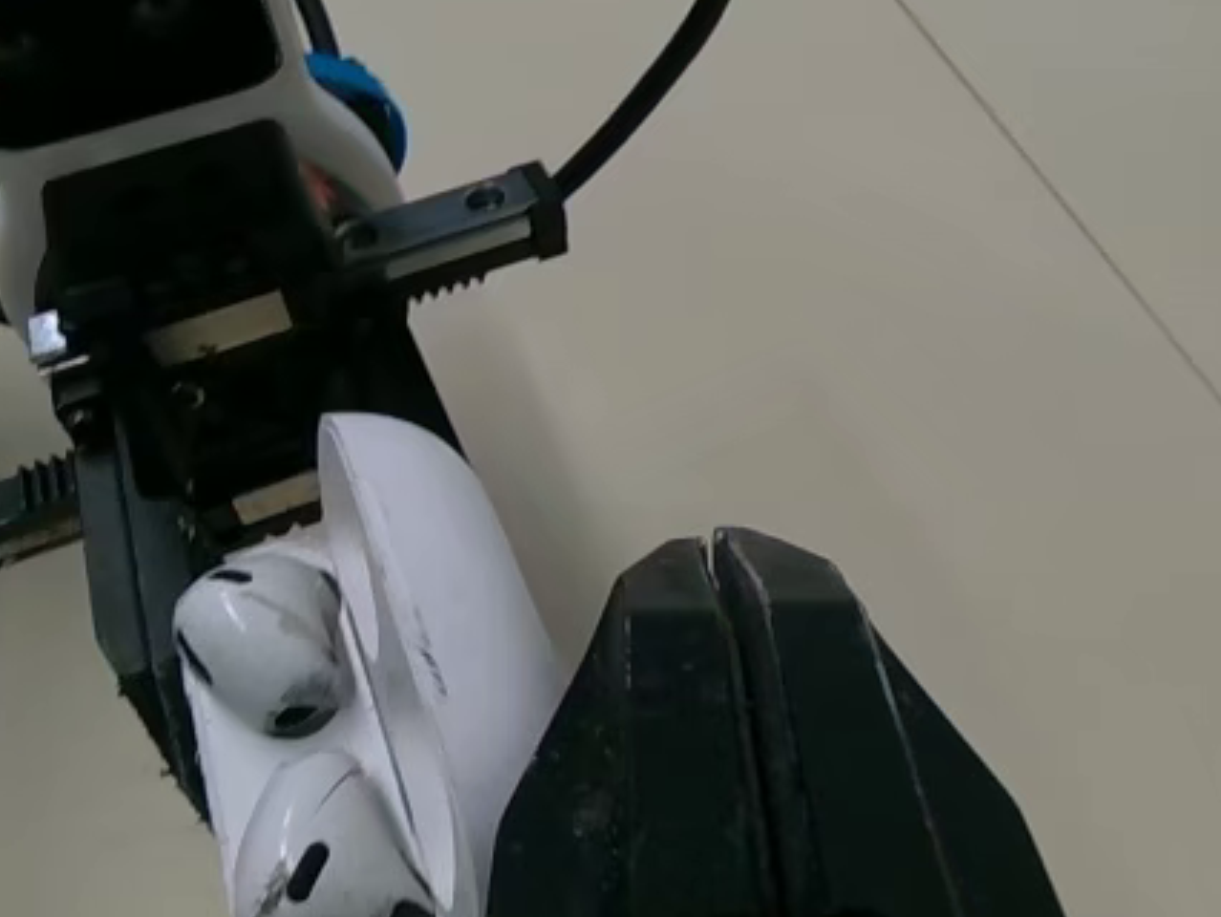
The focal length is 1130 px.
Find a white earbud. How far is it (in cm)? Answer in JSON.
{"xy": [259, 620], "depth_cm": 10.3}
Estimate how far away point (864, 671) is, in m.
0.071
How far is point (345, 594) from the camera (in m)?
0.113
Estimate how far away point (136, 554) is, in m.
0.143
